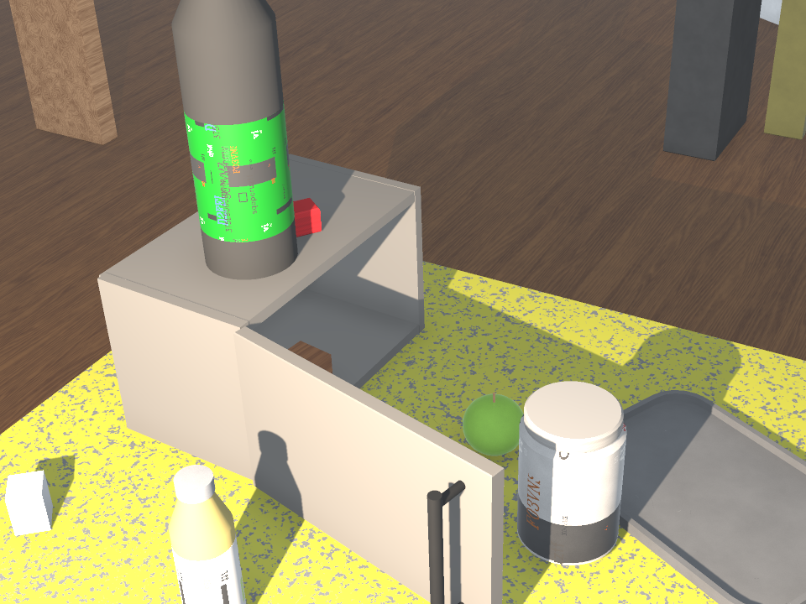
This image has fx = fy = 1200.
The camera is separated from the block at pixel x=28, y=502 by 106.5 centimetres.
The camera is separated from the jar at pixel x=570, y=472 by 96.5 centimetres.
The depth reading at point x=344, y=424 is 97.0 centimetres.
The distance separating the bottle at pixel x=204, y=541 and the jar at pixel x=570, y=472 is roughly 29.5 centimetres.
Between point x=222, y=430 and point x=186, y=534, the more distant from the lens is point x=222, y=430.
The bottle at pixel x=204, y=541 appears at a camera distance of 91.1 centimetres.
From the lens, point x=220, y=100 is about 100.8 centimetres away.
